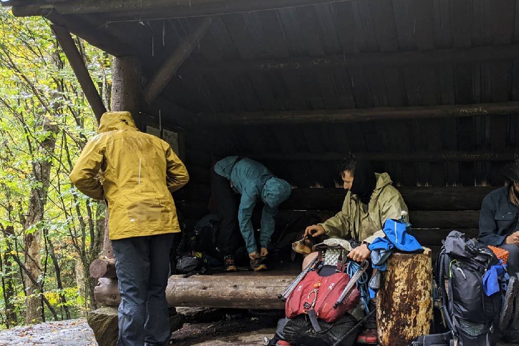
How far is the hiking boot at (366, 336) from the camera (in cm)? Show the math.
Endpoints: (357, 337), (377, 337)
Actual size ≈ 18.5 cm
Size in pixels = 377 - 357 = 20 px
Focal length ≈ 450 px
Depth = focal length * actual size / size in pixels = 450 * 18.5 / 20 = 416.2 cm
